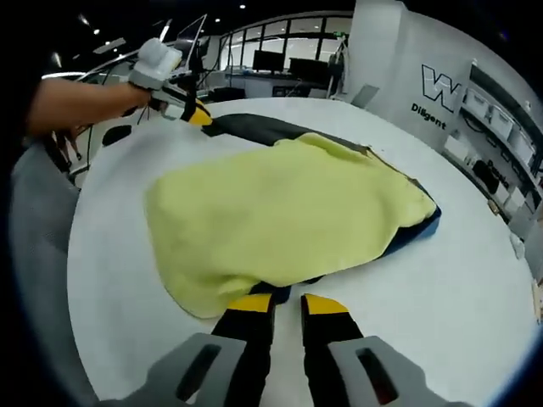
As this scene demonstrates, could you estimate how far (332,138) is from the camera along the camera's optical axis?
341 mm

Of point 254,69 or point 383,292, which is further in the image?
point 254,69

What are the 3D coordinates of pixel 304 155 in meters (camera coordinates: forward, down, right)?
(0.226, -0.075, 0.029)

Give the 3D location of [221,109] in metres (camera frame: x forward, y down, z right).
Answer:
(0.441, -0.301, -0.175)

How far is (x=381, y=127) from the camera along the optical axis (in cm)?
58.0

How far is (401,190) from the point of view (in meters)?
0.195

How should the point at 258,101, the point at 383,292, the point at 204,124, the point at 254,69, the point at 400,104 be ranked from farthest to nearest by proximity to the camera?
1. the point at 254,69
2. the point at 400,104
3. the point at 258,101
4. the point at 204,124
5. the point at 383,292

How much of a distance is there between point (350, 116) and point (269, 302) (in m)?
0.707

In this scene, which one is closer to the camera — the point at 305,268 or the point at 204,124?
the point at 305,268

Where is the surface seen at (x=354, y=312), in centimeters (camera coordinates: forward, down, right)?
(11.6, 7.8, 5.6)

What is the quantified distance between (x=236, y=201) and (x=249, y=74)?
262.7 cm

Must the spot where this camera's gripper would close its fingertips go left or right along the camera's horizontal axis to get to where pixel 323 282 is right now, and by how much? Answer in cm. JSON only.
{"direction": "right", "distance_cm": 2.2}

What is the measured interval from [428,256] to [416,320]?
0.301 feet

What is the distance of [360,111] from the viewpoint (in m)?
0.747

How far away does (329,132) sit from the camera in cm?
38.2

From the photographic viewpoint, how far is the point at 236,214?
131 mm

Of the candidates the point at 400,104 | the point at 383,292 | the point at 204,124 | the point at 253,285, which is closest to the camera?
the point at 253,285

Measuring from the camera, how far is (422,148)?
53.6 cm

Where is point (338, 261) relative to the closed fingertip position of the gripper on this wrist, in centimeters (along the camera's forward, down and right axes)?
(-1.4, -2.3, 2.6)

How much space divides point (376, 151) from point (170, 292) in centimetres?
44.0

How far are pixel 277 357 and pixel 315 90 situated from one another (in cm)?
258.9

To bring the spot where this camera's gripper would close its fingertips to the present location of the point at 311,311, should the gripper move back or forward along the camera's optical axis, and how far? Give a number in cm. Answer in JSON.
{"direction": "back", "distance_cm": 4.5}

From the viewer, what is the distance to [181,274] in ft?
0.345

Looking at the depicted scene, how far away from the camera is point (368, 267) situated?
0.147 metres

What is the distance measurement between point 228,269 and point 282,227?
48 mm

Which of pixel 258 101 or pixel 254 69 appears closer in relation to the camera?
pixel 258 101

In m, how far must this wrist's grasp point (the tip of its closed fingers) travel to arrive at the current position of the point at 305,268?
0.031
